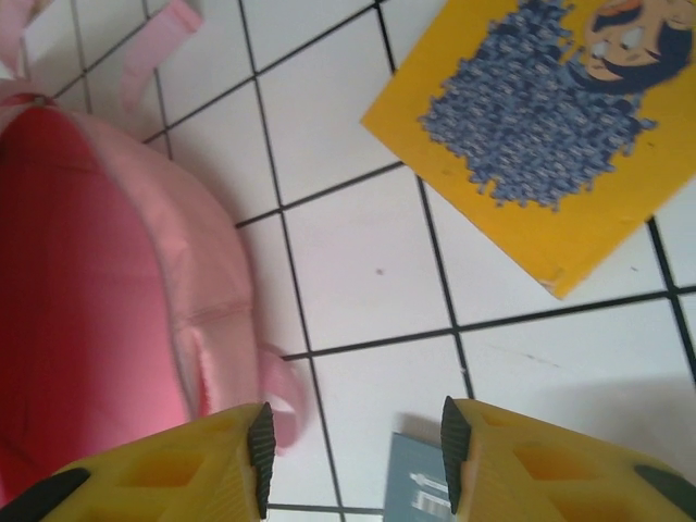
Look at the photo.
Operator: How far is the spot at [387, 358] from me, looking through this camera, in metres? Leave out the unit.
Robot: 0.257
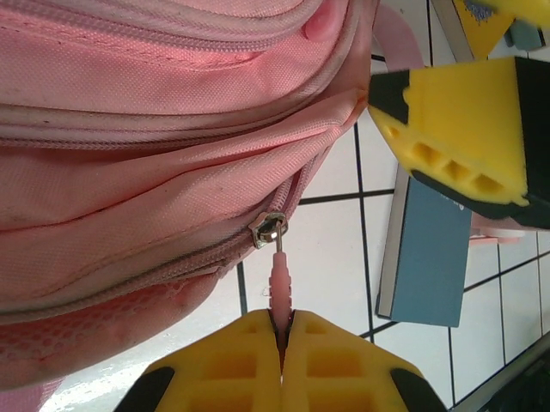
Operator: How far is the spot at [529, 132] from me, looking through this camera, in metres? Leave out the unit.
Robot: 0.118
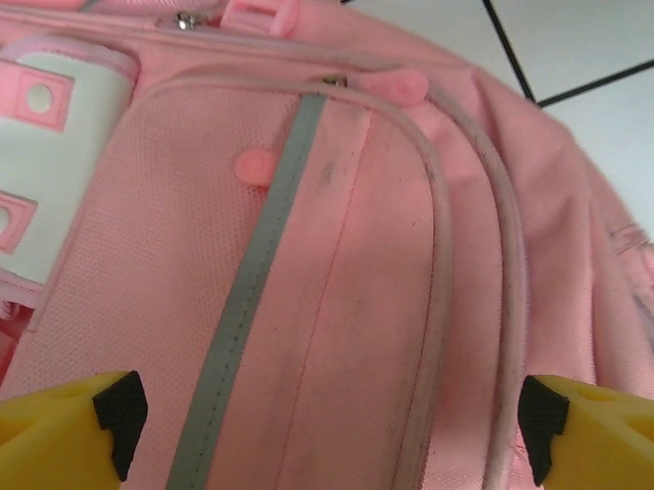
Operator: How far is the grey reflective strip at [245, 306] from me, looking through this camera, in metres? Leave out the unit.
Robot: 0.135
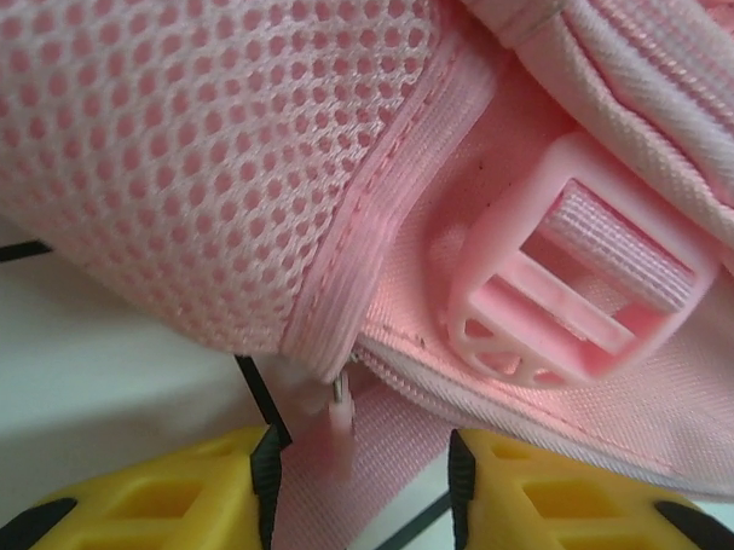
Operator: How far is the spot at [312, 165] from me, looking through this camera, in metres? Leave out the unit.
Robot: 0.074
